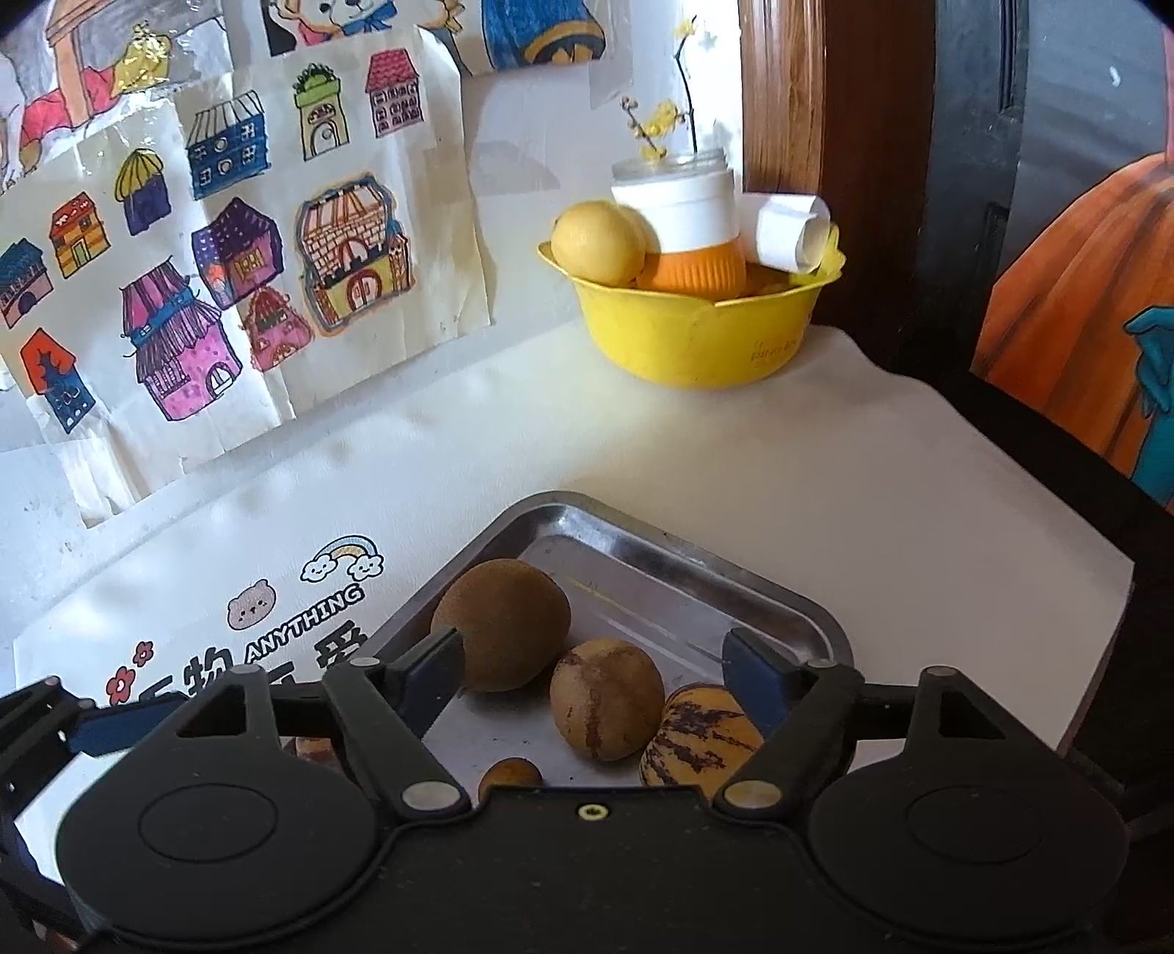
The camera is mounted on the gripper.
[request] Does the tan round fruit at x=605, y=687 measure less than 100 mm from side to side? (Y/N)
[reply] Y
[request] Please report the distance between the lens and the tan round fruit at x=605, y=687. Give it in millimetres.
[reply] 209
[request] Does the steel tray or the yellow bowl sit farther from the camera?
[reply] yellow bowl
